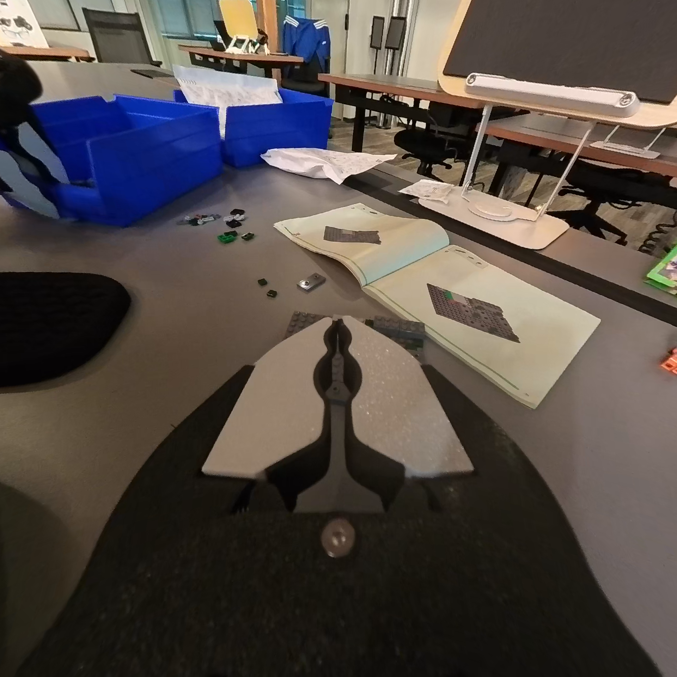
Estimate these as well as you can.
depth of the pale green booklet at 476,322: 12 in
the grey table at 183,322 depth: 11 in
viewer distance to the dark grey studded plate at 397,326: 10 in
the spot at pixel 614,12 distance from viewpoint: 13 in
